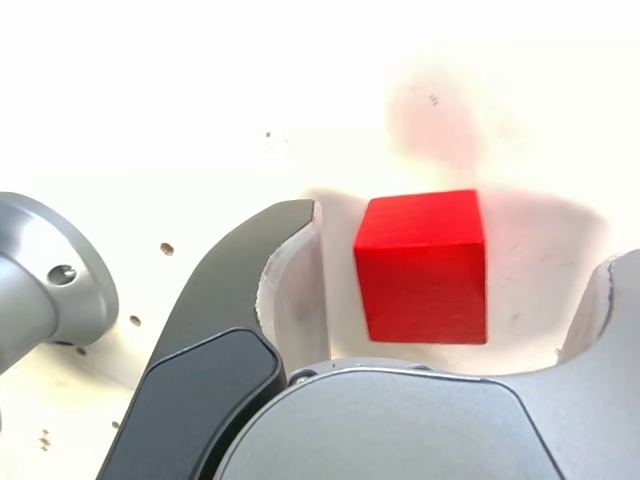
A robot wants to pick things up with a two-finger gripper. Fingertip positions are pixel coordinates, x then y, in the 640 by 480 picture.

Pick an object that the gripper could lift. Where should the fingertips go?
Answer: [[345, 253], [513, 247]]

